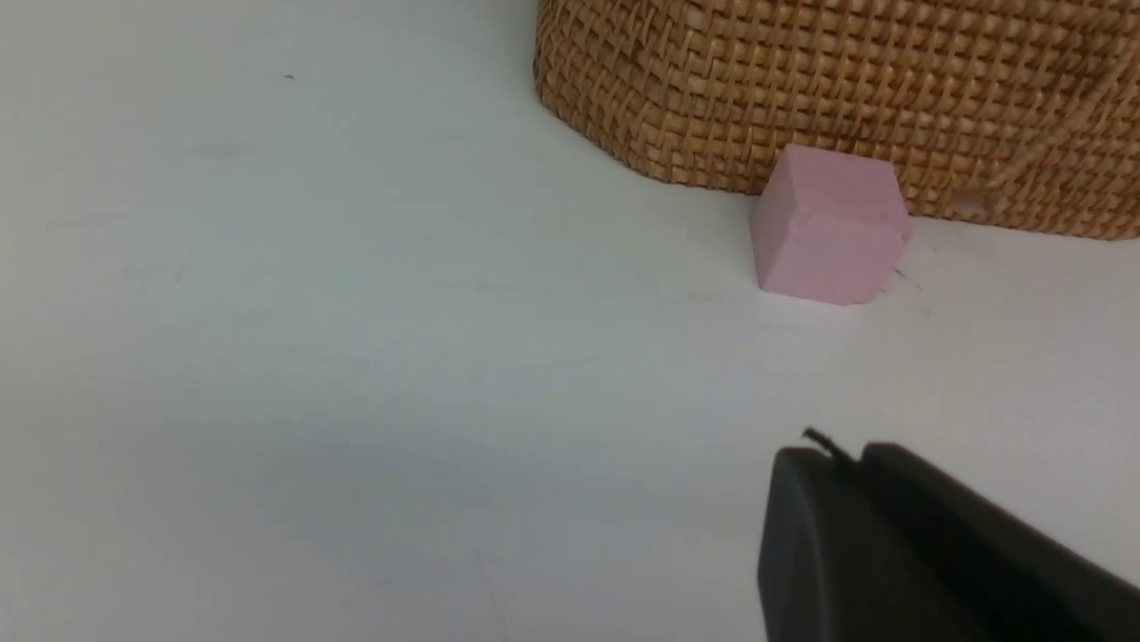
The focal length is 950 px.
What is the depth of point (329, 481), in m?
0.229
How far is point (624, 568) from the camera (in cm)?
22.3
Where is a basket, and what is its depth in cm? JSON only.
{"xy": [890, 22], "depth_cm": 29.0}
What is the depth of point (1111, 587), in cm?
8.4
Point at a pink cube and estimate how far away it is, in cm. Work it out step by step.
Pixel: (829, 219)
Edges: (754, 213), (907, 241)
Span in the image = √((907 − 754)² + (241 − 213)²) = 156 px
Actual span ≈ 5.0 cm
Depth = focal length × actual span ÷ span in the image = 950 × 5.0 ÷ 156 = 30.4 cm
